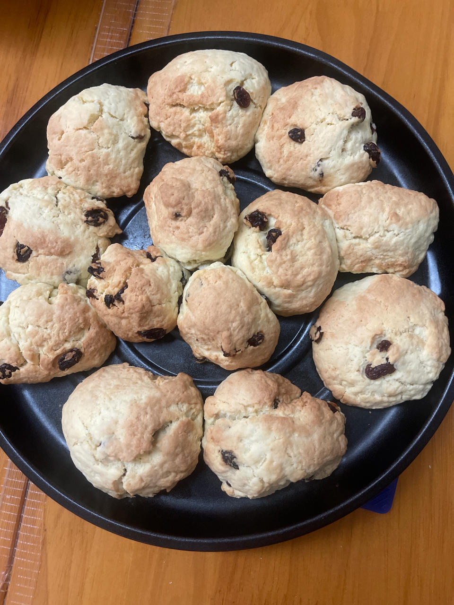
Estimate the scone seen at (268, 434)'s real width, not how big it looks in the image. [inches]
Approximately 3.0 inches.

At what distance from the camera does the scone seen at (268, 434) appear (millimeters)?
Approximately 276 millimeters.

